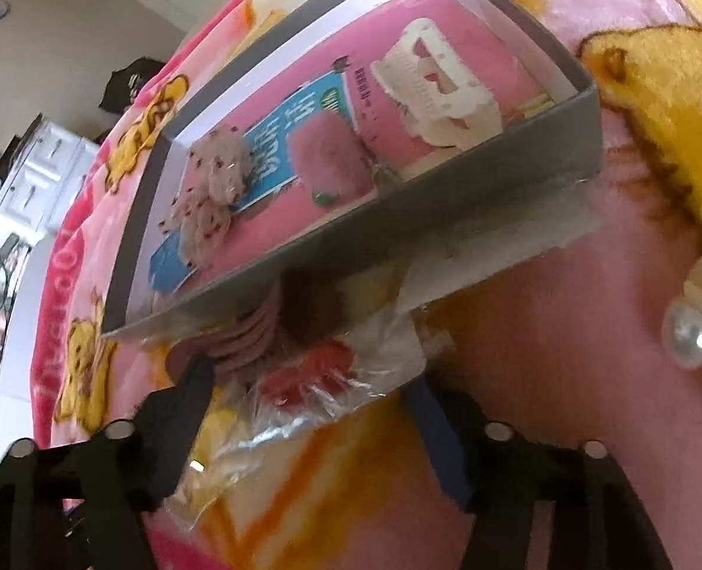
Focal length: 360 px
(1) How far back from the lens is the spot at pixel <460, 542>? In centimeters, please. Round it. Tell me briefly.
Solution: It's about 8 cm away.
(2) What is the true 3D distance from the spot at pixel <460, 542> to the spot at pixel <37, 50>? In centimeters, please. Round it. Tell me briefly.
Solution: 267 cm or so.
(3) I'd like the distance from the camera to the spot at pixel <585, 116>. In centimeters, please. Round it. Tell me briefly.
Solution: Roughly 8 cm from the viewpoint.
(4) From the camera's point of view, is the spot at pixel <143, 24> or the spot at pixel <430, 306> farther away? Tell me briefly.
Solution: The spot at pixel <143, 24>, I'd say.
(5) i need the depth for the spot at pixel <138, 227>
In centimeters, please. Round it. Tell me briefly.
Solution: 27 cm, roughly.
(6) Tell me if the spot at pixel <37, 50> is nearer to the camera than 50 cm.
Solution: No.
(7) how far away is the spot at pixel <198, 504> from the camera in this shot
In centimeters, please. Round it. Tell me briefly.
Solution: 14 cm or so.
